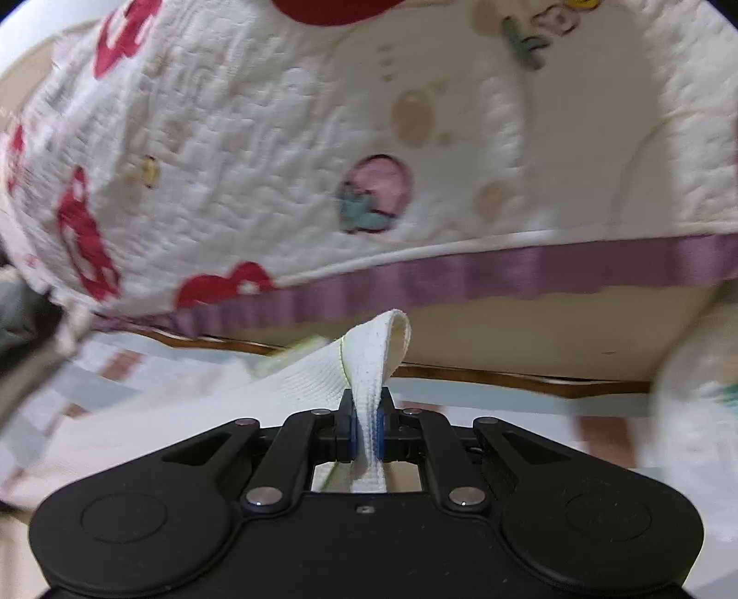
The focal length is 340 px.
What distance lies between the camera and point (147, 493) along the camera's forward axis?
0.048 meters

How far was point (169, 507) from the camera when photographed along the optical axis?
0.153ft

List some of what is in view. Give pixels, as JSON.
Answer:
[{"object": "garment", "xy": [295, 378]}]

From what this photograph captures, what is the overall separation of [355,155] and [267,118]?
95 mm

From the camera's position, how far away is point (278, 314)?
384 mm

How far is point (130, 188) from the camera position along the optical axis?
0.352 m

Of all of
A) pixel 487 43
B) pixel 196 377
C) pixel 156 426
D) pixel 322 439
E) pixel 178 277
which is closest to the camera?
pixel 322 439

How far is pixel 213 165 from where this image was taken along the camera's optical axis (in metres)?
0.311

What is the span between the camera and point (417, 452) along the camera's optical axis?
0.296 feet

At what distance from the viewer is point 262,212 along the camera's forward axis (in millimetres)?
325

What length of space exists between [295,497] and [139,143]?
0.450 meters

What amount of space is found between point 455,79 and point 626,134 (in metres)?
0.149

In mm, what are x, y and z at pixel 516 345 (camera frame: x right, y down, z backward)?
(151, 24, -321)

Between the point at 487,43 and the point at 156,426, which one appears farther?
the point at 156,426

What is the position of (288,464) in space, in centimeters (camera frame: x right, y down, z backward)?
(-1.6, 3.0, -6.7)

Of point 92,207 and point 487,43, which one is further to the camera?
point 92,207

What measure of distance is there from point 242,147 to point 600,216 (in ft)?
1.093

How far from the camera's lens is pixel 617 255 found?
0.229 metres
